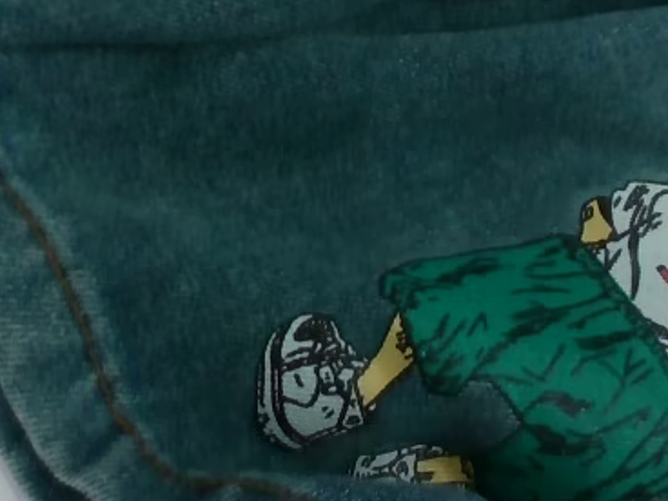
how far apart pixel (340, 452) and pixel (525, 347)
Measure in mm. Roughly 44 mm.
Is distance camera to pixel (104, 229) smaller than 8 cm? No
